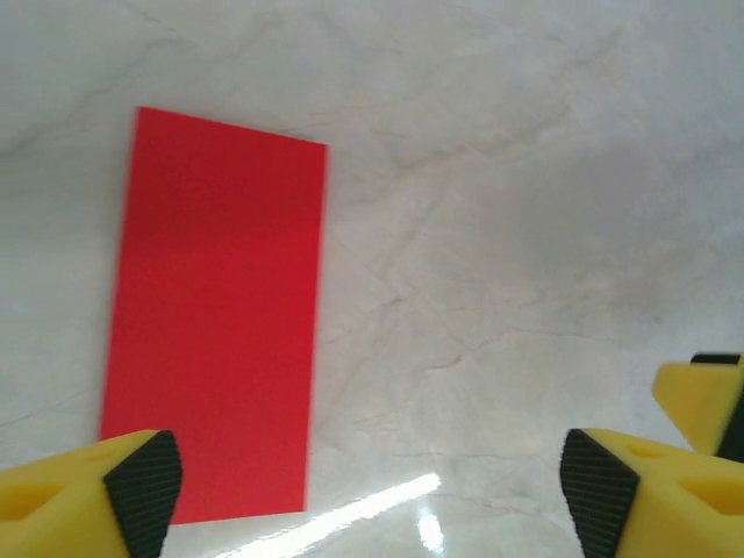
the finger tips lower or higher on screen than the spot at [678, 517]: higher
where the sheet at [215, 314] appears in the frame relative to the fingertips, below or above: above
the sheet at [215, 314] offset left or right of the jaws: 77 millimetres left
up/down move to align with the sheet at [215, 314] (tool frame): 46 millimetres down
